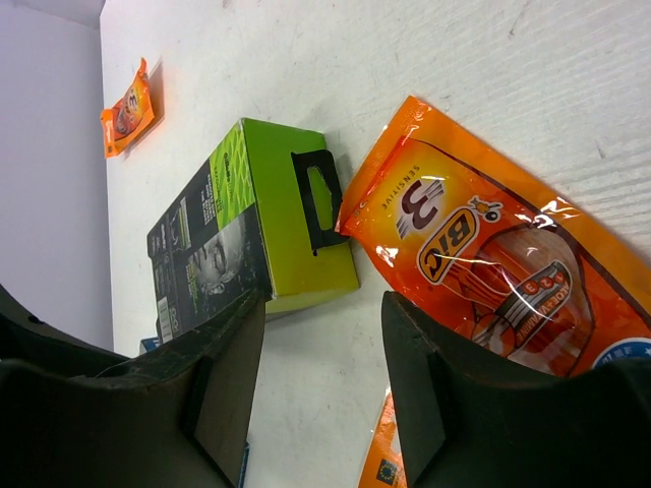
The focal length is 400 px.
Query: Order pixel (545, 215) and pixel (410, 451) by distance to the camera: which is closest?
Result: Pixel (410, 451) is closer to the camera.
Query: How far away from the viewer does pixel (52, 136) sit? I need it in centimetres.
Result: Close to 69.7 centimetres.
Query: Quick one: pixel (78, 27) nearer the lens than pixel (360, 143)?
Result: No
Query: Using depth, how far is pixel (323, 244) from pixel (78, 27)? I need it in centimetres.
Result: About 81.1 centimetres.
